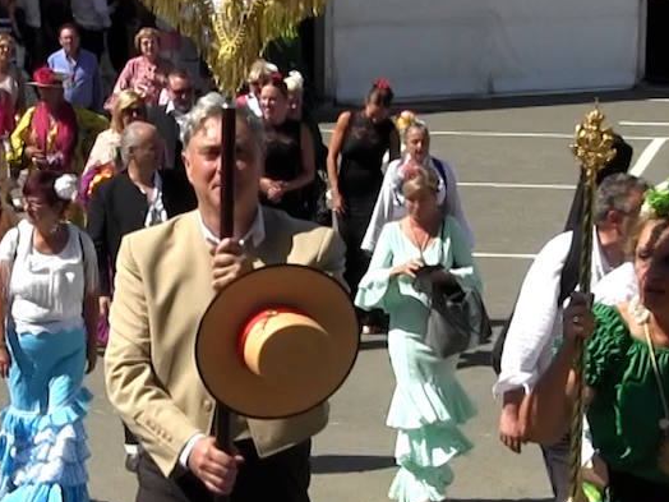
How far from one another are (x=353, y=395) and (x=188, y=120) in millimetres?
6310

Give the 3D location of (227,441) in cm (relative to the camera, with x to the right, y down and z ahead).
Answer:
(-26, 47, 536)

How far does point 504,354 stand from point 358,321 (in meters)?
0.83

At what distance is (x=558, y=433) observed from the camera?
5417 mm

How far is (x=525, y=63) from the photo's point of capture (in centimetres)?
2702

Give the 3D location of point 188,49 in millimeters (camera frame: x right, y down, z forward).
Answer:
(-1508, -2087, 22286)

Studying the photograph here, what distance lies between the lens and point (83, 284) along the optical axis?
30.0ft

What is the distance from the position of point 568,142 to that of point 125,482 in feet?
42.2

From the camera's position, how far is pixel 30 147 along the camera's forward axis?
13.0 metres

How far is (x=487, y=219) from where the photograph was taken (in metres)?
18.3

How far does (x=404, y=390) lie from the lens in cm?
953

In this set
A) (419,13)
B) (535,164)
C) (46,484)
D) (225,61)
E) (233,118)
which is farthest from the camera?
(419,13)

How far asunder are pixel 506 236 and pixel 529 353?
1136cm

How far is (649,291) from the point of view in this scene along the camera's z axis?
214 inches

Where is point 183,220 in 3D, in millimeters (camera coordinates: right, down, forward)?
(-394, -80, 5620)

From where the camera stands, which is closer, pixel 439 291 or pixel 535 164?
pixel 439 291

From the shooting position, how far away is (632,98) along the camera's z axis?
2739 centimetres

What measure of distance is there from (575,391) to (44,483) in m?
4.13

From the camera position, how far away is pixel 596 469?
216 inches

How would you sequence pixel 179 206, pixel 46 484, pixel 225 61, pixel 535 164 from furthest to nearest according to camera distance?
pixel 535 164 → pixel 179 206 → pixel 46 484 → pixel 225 61

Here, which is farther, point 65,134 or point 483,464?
point 65,134

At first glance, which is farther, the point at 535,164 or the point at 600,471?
the point at 535,164

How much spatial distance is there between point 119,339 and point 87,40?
72.4 feet
